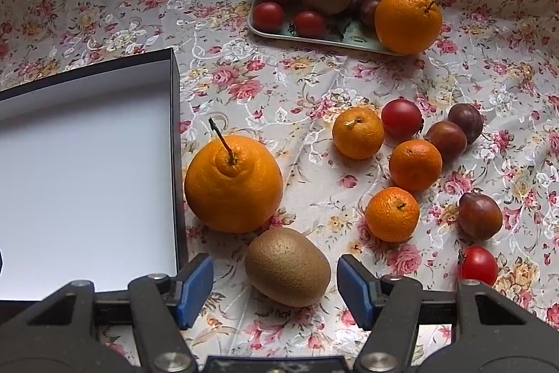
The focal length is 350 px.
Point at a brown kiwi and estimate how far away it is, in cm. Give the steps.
Position in the image: (285, 266)
Endpoints: (251, 243), (324, 291)
Size in pixels = √((324 − 251)² + (291 − 243)²) = 87 px
Actual size ≈ 5.4 cm
Distance from the camera = focal length × actual size / size in pixels = 350 × 5.4 / 87 = 21.7 cm
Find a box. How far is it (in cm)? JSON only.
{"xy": [62, 169], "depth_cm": 27.5}
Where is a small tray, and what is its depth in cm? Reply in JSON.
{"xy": [345, 32], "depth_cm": 35.4}
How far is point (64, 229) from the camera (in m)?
0.25
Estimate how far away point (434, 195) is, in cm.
27.0
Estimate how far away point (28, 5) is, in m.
0.34
